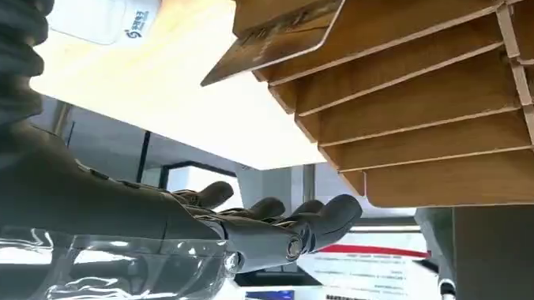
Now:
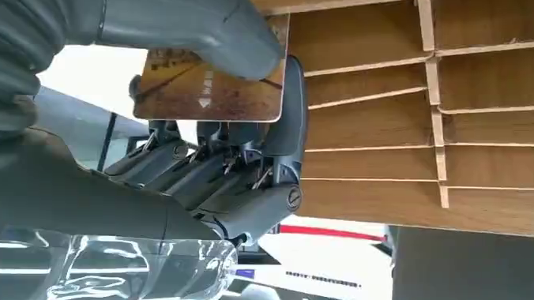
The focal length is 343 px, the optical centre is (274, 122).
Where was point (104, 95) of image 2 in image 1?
[141, 113]
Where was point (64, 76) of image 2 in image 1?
[102, 96]
